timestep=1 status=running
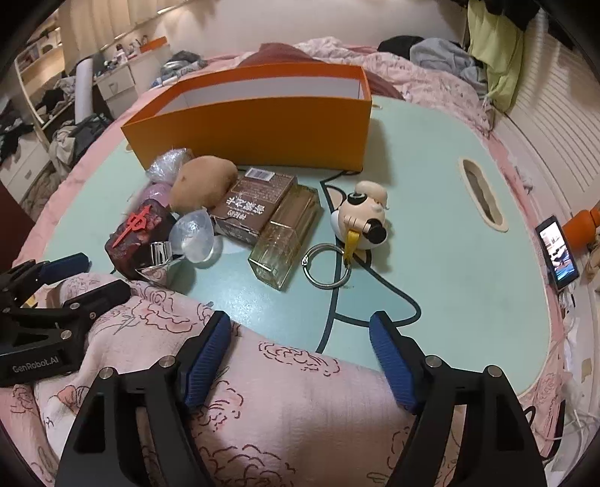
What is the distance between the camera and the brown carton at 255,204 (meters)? 0.146 m
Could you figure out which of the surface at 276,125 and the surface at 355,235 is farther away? The surface at 276,125
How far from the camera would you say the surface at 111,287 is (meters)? 0.108 m
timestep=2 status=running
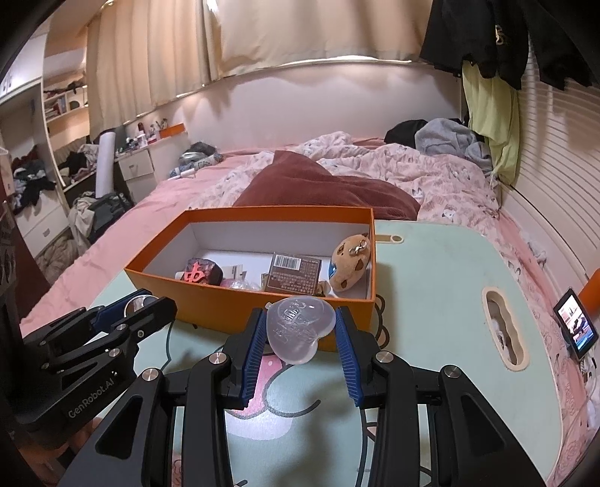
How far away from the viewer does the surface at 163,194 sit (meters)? 1.092 m
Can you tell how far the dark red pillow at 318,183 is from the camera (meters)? 0.377 m
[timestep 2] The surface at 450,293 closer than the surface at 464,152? Yes
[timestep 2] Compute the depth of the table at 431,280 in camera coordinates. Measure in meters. 0.227 m
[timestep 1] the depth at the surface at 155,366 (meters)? 0.063 m
